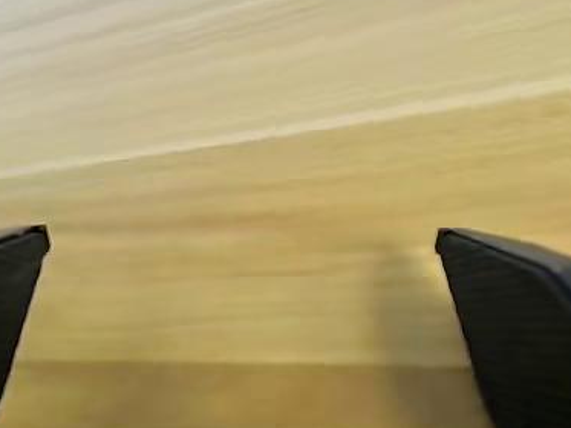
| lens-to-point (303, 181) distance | 140 millimetres |
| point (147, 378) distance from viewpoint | 109 millimetres |
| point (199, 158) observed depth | 158 millimetres |
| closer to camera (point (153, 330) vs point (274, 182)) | Point (153, 330) |
